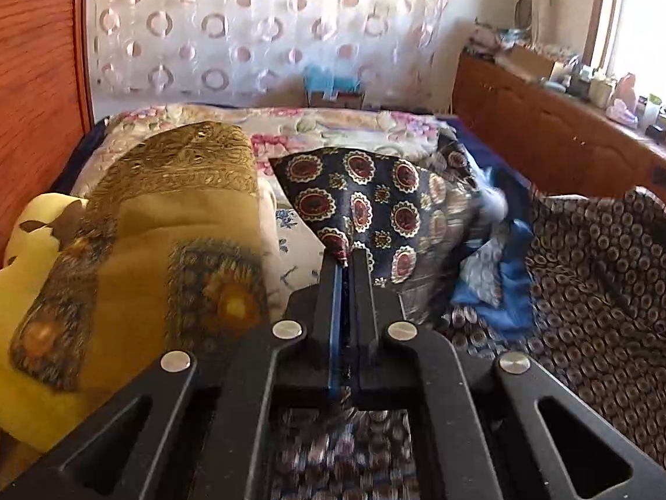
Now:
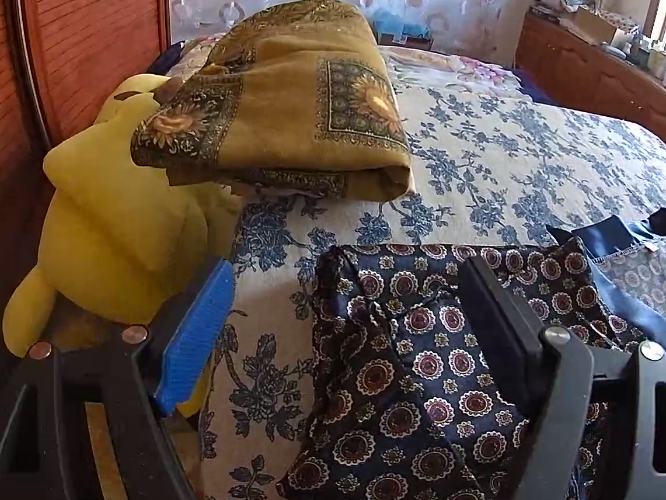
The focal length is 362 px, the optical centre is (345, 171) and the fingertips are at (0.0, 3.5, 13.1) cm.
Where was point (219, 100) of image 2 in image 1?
[77, 306]
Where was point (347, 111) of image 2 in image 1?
[196, 332]
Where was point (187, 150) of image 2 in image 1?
[52, 379]
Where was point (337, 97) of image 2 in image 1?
[186, 311]
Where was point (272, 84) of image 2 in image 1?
[124, 289]
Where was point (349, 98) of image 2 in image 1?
[199, 311]
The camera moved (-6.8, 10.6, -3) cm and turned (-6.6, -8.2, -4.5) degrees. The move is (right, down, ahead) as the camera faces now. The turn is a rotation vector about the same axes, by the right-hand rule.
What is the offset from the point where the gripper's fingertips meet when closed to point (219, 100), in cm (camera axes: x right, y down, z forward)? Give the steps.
Match in image 1: (77, 306)
Lens distortion: too large to triangulate
Depth ≈ 24.6 cm
Right of the camera ≈ -9.1 cm
Down from the camera ≈ -5.1 cm
Offset = (right, down, depth) - fingertips = (-9.1, -5.1, 24.6) - (0.0, 3.5, 13.1) = (-9.1, -8.6, 11.5) cm
Between the fingers? no
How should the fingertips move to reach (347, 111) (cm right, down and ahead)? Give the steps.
Match in image 1: (196, 332)
Lens distortion: too large to triangulate
Depth ≈ 23.7 cm
Right of the camera = (x - centre x) * depth / focal length = (347 - 345) * 23.7 / 362 = 0.1 cm
Down from the camera = (y - centre y) * depth / focal length = (111 - 171) * 23.7 / 362 = -3.9 cm
Offset = (right, down, depth) - fingertips = (0.1, -3.9, 23.7) - (0.0, 3.5, 13.1) = (0.1, -7.4, 10.6) cm
Between the fingers? no
